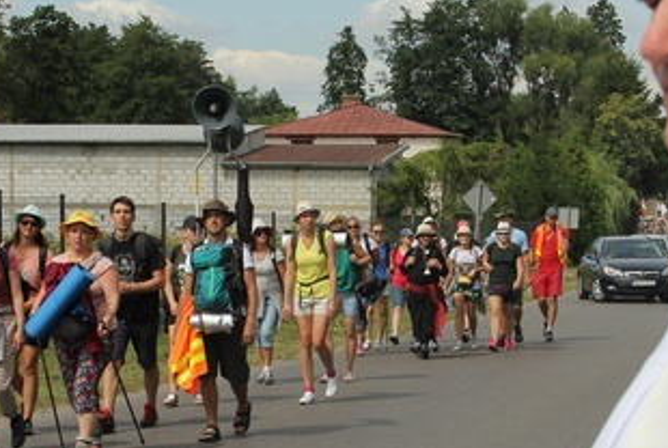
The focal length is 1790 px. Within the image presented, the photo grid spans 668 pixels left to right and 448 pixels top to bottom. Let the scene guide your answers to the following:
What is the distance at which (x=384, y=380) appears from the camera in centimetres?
1942

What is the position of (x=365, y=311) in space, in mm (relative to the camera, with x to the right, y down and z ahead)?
(416, 1163, 23862)

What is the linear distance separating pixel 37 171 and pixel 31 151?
0.78 metres

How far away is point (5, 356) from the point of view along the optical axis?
13.1 metres

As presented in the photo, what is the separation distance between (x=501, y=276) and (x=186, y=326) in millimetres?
10478

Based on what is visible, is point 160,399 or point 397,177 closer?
point 160,399

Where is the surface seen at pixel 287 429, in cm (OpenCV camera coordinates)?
(-37, 165, 1430)

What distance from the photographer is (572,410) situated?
51.5 ft

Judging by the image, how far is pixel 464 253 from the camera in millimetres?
25267

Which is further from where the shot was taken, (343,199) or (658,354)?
(343,199)

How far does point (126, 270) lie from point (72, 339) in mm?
1739

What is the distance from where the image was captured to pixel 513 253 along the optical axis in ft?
77.9

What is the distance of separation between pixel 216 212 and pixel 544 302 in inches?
539

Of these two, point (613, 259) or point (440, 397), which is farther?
point (613, 259)

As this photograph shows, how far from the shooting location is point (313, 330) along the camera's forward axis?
1699 centimetres

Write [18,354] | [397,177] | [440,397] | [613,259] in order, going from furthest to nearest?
1. [397,177]
2. [613,259]
3. [440,397]
4. [18,354]

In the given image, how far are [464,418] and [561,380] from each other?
13.9 ft

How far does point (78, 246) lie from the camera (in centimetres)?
1295

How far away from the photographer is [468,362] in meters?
21.9

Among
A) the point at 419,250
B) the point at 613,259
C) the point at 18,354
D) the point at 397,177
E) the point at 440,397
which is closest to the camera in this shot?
the point at 18,354

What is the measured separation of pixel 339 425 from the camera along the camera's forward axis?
47.8 feet

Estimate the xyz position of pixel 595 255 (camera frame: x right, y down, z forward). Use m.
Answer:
(6.12, 0.74, 42.07)

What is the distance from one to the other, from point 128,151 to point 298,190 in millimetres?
7130
